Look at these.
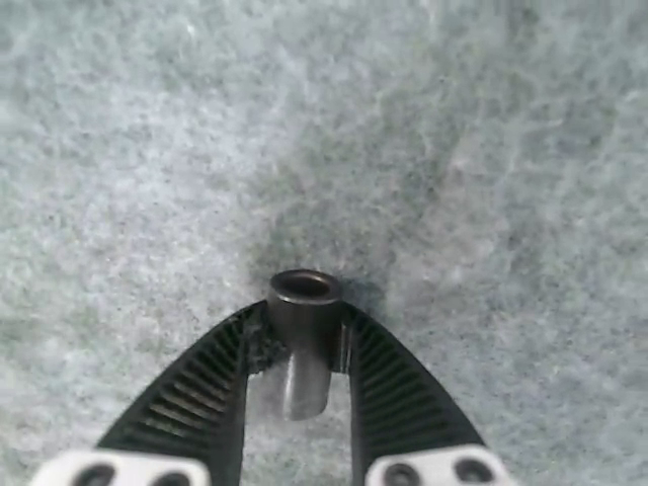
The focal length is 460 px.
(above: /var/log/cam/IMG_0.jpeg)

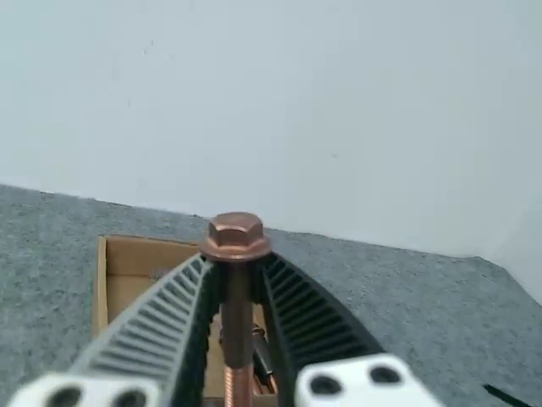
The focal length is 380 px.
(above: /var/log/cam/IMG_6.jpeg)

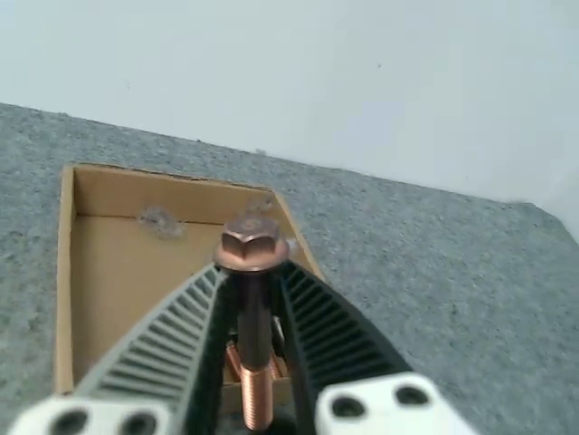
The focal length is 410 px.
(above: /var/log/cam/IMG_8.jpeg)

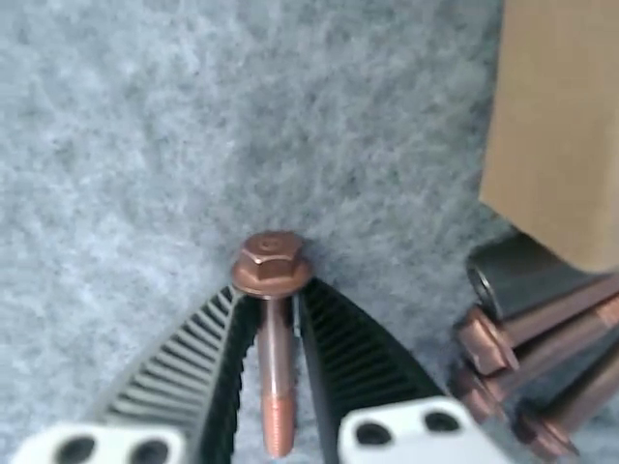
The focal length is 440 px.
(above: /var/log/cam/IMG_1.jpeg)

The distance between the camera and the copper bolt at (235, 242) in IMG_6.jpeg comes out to 0.121 m.
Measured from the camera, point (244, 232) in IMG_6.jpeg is 0.120 m away.
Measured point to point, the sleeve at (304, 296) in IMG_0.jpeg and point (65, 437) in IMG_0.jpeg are 0.102 m apart.
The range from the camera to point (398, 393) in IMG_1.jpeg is 0.084 m.
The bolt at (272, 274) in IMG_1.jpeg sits 0.108 m from the camera.
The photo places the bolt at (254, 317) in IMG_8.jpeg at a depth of 0.124 m.
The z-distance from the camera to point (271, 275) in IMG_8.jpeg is 0.119 m.
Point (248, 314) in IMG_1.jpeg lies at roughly 0.111 m from the camera.
